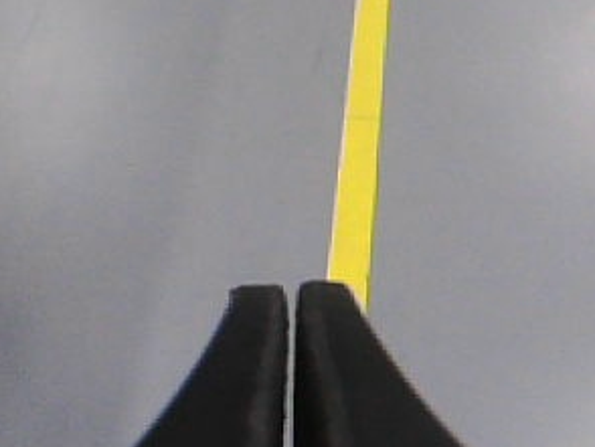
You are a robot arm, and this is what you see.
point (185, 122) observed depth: 1.6 m
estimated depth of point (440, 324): 1.1 m
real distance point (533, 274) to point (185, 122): 0.6 m
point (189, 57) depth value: 1.6 m
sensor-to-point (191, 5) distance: 1.7 m
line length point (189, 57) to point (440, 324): 0.7 m
